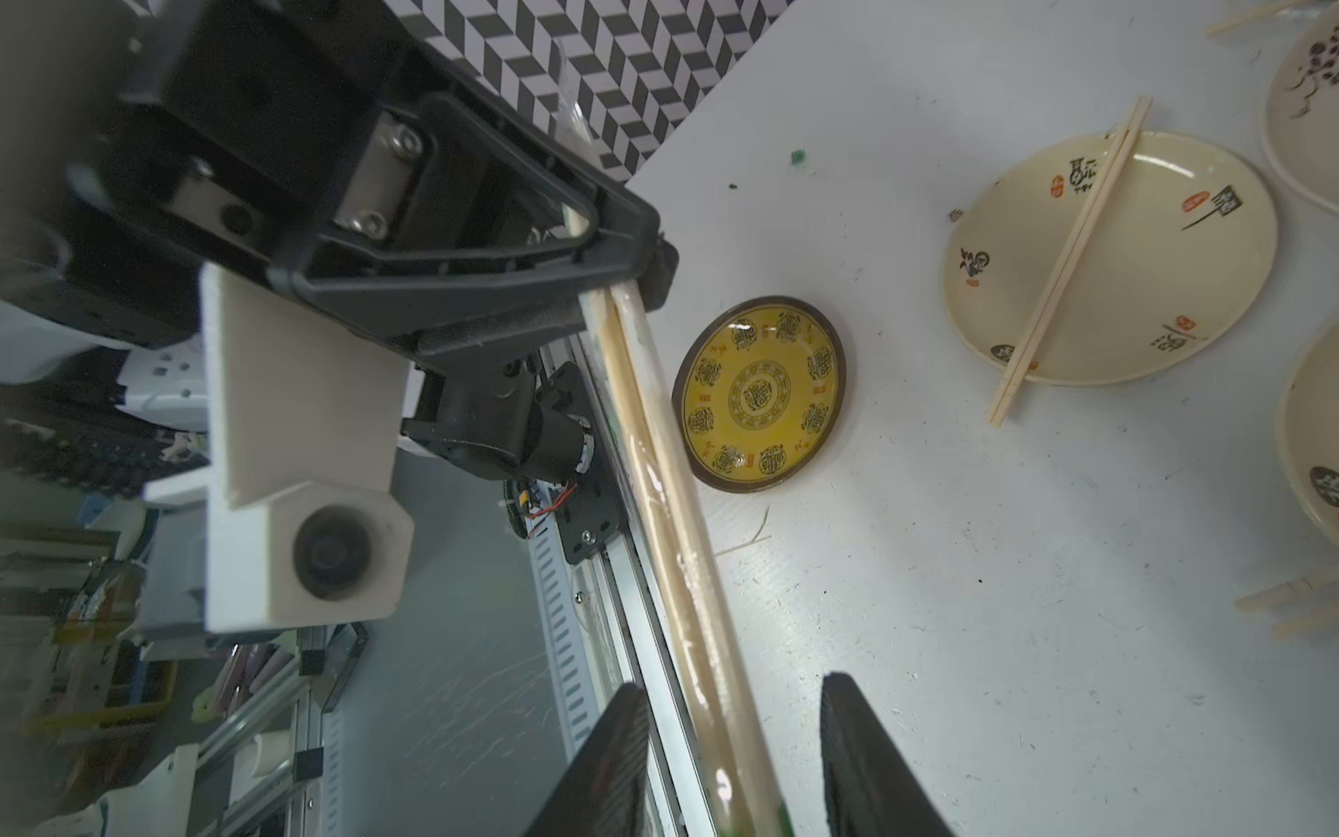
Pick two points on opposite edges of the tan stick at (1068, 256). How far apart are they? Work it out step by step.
True span ≈ 22.4 cm
Edges: (990, 422), (1145, 96)
Span in the image = √((1145 − 990)² + (422 − 96)²) = 361 px
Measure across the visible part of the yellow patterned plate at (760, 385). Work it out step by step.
True span ≈ 14.7 cm
Edges: (737, 306), (787, 477)
Span in the image = √((787 − 737)² + (477 − 306)²) = 178 px
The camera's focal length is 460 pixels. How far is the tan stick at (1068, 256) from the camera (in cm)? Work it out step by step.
Depth = focal length × true span / span in the image = 460 × 22.4 / 361 = 28.5 cm
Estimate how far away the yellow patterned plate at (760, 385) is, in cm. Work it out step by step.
Depth = focal length × true span / span in the image = 460 × 14.7 / 178 = 38.0 cm
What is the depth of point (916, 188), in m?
0.361
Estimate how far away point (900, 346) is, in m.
0.331
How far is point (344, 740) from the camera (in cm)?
51.4
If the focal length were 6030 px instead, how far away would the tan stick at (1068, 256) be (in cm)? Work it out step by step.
Depth = focal length × true span / span in the image = 6030 × 22.4 / 361 = 374.2 cm
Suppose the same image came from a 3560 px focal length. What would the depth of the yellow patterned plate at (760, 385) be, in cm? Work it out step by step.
Depth = focal length × true span / span in the image = 3560 × 14.7 / 178 = 294.0 cm
